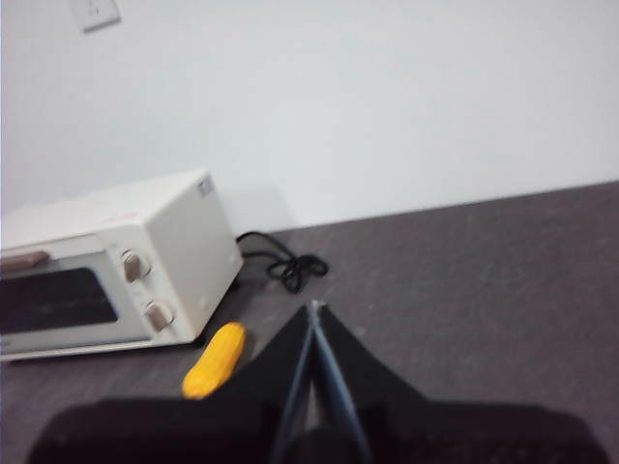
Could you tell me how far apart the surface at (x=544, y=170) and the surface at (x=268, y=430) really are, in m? 0.814 m
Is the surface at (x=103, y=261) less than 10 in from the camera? no
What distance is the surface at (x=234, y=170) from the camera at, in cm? 86.6 cm
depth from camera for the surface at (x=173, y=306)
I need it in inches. 21.5 in
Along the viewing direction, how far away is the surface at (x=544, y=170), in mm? 760 mm
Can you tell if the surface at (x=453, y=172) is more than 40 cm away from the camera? yes
